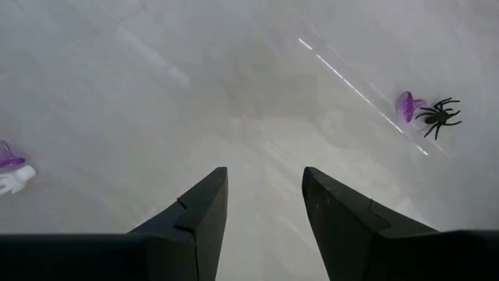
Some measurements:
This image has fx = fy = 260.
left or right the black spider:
Right
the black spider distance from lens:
203 millimetres
